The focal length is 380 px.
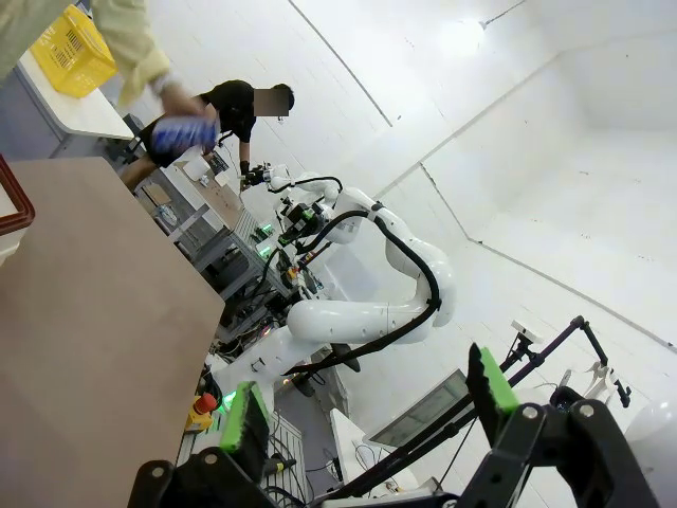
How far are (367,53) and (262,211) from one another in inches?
82.73

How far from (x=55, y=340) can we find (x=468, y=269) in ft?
13.61

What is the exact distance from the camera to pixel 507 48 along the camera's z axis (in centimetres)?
386.4

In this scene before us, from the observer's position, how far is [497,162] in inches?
168.40

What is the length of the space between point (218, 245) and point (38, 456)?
8.115 feet

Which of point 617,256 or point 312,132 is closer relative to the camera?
point 617,256

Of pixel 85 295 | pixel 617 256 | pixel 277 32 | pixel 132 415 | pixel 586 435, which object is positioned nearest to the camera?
pixel 586 435

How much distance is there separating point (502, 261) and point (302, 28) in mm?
3294

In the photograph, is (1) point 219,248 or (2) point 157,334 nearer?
(2) point 157,334

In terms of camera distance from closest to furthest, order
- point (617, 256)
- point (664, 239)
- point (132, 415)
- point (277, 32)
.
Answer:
point (132, 415) → point (664, 239) → point (617, 256) → point (277, 32)

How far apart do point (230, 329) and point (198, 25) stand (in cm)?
322.0

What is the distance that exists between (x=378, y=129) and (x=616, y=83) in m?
2.97

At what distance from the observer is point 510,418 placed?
0.09 metres

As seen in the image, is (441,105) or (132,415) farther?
(441,105)

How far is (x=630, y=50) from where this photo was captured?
8.971ft

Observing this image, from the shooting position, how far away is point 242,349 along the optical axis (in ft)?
9.31

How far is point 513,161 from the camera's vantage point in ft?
14.09

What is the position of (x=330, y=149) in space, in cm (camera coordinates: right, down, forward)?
(-10.4, -120.6, 404.9)

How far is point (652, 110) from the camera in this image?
9.866ft

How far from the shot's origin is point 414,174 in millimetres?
4205

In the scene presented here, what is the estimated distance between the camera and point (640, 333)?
1.98m

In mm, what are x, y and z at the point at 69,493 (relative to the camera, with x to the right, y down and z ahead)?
(-303, 260, 292)

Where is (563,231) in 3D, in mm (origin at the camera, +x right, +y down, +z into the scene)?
(2207, -293, 3351)
